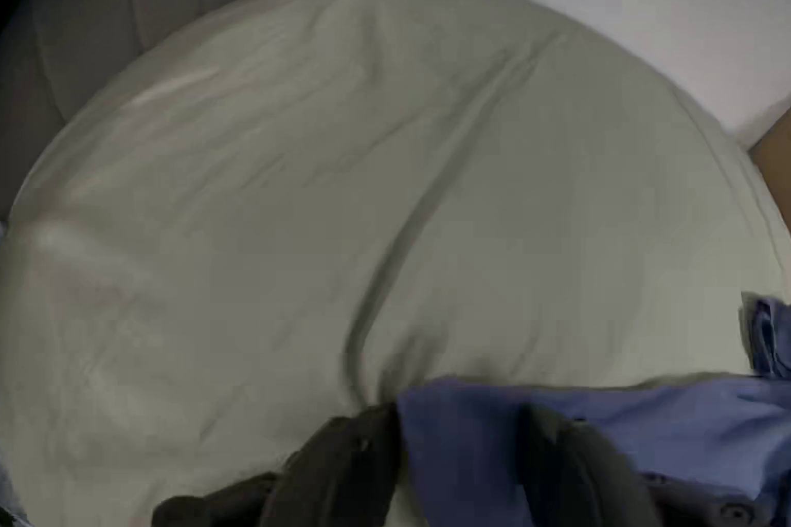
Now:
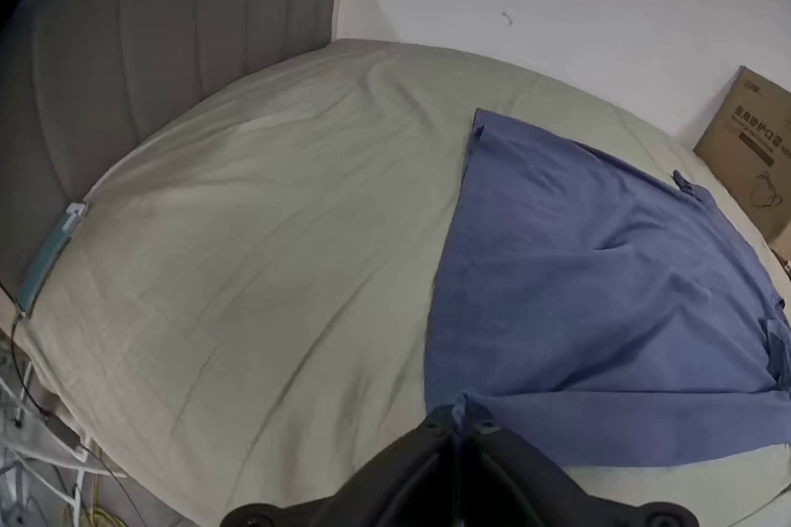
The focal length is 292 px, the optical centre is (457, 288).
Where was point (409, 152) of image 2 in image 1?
[303, 133]
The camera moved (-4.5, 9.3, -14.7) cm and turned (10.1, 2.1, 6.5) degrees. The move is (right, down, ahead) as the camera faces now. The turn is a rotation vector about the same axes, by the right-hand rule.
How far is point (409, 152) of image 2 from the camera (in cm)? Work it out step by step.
In image 1: (303, 133)
Lens distortion: too large to triangulate
Depth ≈ 28.6 cm
